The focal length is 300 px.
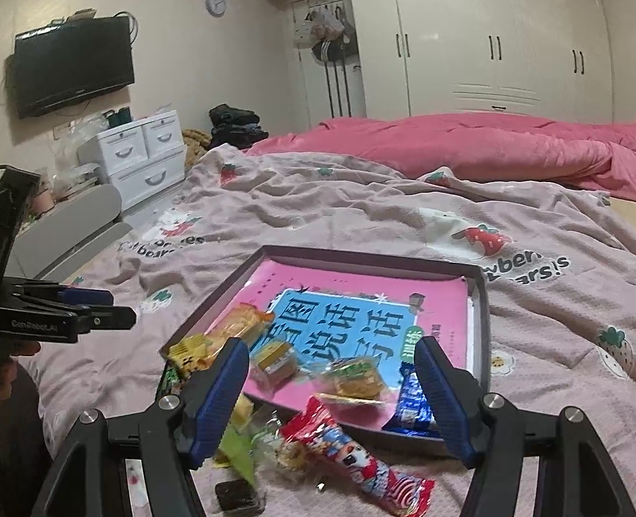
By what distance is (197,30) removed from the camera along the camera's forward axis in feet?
5.64

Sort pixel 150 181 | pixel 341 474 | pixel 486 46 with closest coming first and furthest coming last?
pixel 341 474 < pixel 150 181 < pixel 486 46

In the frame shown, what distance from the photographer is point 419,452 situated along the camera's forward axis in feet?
0.58

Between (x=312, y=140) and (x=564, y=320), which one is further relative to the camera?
(x=312, y=140)

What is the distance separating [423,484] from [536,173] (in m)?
0.77

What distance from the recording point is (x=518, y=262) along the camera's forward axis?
322 mm

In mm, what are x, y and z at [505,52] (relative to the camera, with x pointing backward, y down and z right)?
(-1653, -1710, 1507)

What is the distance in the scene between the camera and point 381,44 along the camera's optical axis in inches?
81.03

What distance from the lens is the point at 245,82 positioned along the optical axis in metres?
2.39

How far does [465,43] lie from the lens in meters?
1.76

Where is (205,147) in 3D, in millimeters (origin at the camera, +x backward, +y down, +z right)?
(-1728, -710, -726)

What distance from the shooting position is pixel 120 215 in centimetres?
121.9

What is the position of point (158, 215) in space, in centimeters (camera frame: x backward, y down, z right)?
(-65.2, -10.4, -39.1)

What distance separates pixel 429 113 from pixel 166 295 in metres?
2.55

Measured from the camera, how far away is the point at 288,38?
9.112ft

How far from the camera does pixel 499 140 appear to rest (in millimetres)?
647

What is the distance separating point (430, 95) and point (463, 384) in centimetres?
268.9

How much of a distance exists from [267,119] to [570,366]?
10.171ft

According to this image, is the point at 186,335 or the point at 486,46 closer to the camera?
the point at 186,335

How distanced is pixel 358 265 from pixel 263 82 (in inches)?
115.63

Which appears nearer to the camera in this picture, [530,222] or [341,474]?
[341,474]

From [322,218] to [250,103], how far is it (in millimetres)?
2515

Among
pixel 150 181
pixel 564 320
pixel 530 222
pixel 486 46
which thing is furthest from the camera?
pixel 486 46
